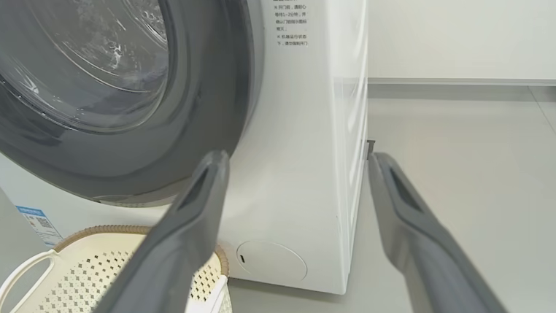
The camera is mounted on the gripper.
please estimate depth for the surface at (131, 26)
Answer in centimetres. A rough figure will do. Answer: ~41 centimeters.
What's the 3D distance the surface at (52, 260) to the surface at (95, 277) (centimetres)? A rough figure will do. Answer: ~8 centimeters.
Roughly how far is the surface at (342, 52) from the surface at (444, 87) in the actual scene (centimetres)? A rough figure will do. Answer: ~90 centimeters.
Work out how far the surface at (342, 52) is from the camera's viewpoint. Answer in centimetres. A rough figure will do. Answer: ~39 centimeters.
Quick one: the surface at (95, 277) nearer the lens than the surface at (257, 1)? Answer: No.
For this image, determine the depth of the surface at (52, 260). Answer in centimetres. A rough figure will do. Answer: ~55 centimeters.
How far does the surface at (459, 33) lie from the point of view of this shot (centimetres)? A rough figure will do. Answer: ~92 centimeters.
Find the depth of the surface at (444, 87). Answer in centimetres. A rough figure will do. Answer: ~115 centimeters.
